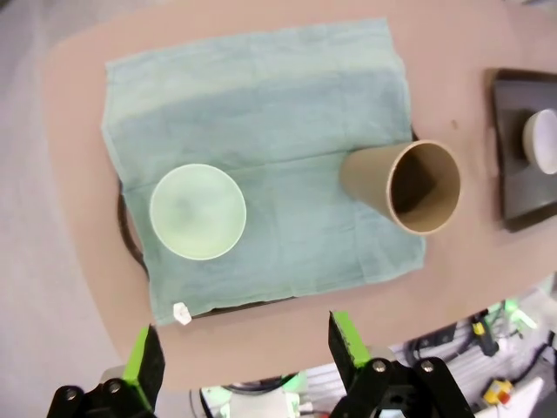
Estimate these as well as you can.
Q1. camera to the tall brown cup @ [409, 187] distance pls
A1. Somewhere near 364 mm.

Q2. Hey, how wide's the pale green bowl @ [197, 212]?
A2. 123 mm

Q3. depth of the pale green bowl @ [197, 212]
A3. About 406 mm.

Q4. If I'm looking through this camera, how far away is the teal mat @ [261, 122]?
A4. Depth: 389 mm.

